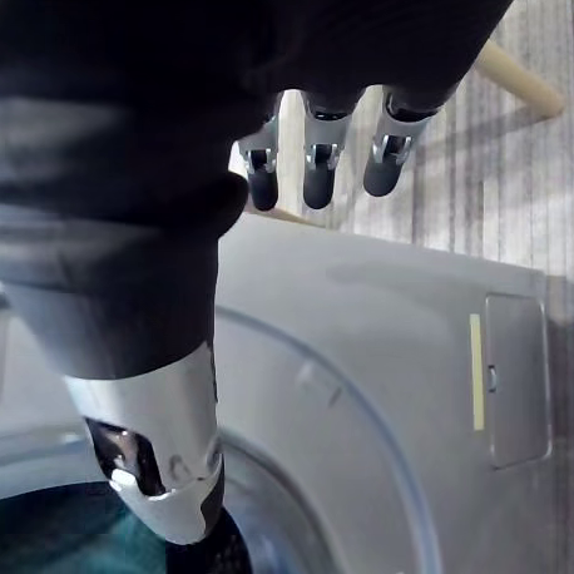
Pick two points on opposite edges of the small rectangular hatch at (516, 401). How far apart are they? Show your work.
Real size: about 16.1 cm
Opposite edges: (511, 295), (519, 463)
Size in pixels = sqrt((519 - 511)^2 + (463 - 295)^2) = 168 px
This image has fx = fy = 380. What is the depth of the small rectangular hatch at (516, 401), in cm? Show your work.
Depth = focal length * real size / size in pixels = 380 * 16.1 / 168 = 36.4 cm
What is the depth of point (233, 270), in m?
0.235
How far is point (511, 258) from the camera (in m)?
0.456
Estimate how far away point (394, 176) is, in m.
0.161
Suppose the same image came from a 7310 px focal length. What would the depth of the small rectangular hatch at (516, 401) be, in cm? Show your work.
Depth = focal length * real size / size in pixels = 7310 * 16.1 / 168 = 700.5 cm
